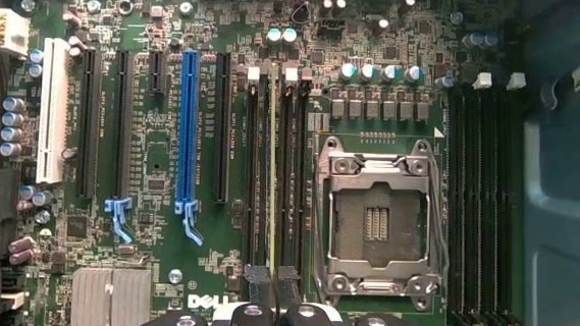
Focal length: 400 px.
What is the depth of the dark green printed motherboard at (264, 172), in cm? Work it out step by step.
Actual size: about 26.0 cm
Endpoints: (62, 176), (483, 169)
Size in the image = sqrt((483 - 62)^2 + (176 - 169)^2) = 421 px
Distance = focal length * actual size / size in the image = 400 * 26.0 / 421 = 24.7 cm
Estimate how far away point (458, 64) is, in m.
0.25
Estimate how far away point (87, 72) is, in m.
0.24
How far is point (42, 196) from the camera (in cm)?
23.8
